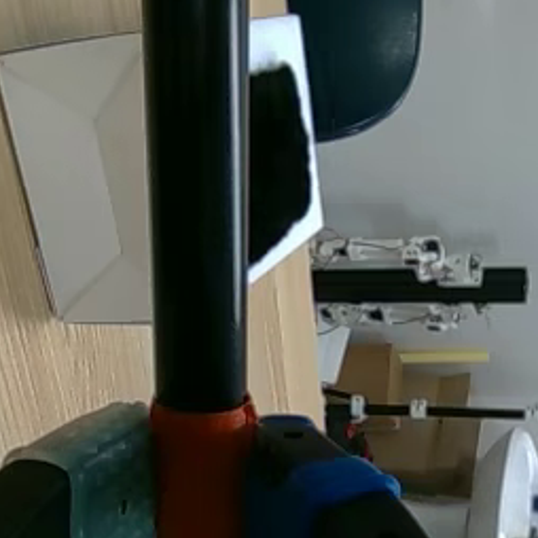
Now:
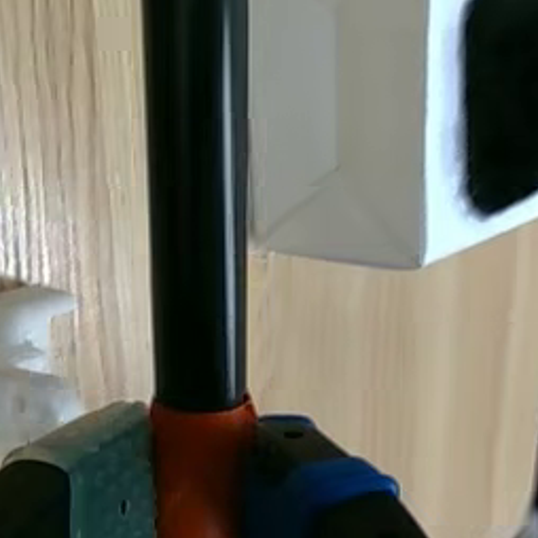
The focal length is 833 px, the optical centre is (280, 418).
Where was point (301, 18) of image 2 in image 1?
[64, 129]
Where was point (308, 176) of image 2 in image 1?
[94, 258]
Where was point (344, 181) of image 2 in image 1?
[127, 258]
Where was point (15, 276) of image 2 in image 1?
out of view
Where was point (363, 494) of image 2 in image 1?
on the gripper
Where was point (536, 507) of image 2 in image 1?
hidden
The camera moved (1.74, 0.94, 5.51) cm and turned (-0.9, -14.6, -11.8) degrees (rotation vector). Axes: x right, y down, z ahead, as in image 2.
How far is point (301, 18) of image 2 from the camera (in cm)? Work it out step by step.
In image 1: (64, 129)
Lens distortion: small
Without the rotation = (64, 129) rotated by (0.9, 14.6, 11.8) degrees = (342, 105)
Shift in y = 105 - 18 = 87 px
Pixels from centre = 105 - 418 = -313 px
Depth = (focal length * move down - pixels from centre * move ahead) / shift = (833 * 0.94 - (-313) * 5.51) / 87 = (783.02 - (-1724.63)) / 87 = 2507.65 / 87 = 28.8 cm
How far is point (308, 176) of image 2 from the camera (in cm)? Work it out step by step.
In image 1: (94, 258)
Lens distortion: small
Without the rotation = (94, 258) rotated by (0.9, 14.6, 11.8) degrees = (345, 235)
Shift in y = 235 - 176 = 59 px
Pixels from centre = 235 - 418 = -183 px
Depth = (focal length * move down - pixels from centre * move ahead) / shift = (833 * 0.94 - (-183) * 5.51) / 59 = (783.02 - (-1008.33)) / 59 = 1791.35 / 59 = 30.4 cm
